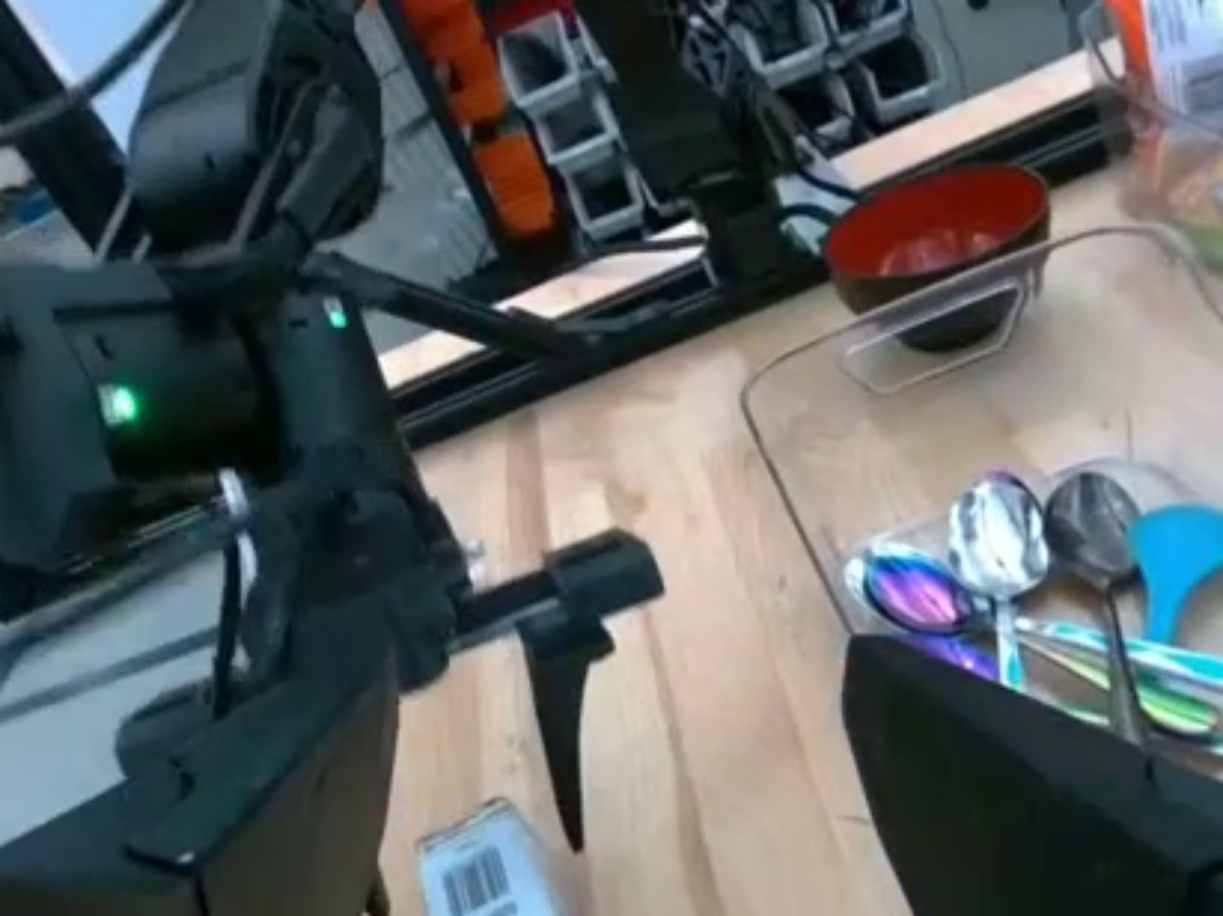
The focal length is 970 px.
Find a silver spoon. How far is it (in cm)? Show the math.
Pixel: (1001, 548)
Opposite edges: (959, 581), (1039, 581)
Apparent size = 1039 - 959 = 80 px
Physical size ~ 2.9 cm
Distance = focal length * physical size / apparent size = 970 * 2.9 / 80 = 35.2 cm
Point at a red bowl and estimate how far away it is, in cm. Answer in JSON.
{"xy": [968, 215], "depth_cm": 53.0}
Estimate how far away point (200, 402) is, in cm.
26.3
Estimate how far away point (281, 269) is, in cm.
27.7
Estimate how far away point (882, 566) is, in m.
0.397
